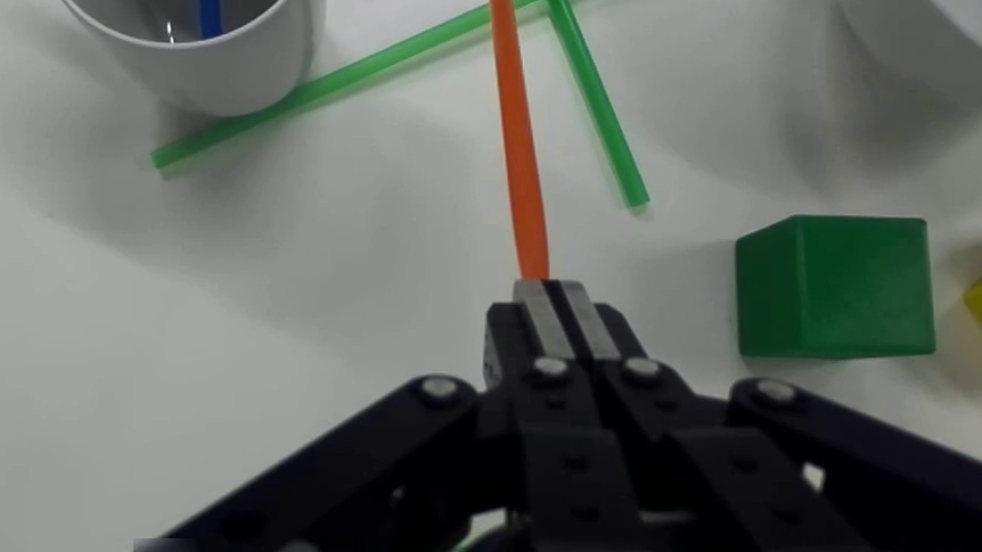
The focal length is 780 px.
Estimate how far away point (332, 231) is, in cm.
33.3
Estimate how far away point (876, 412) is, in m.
0.320
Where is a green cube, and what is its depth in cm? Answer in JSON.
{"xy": [834, 282], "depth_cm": 27.9}
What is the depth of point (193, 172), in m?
0.337
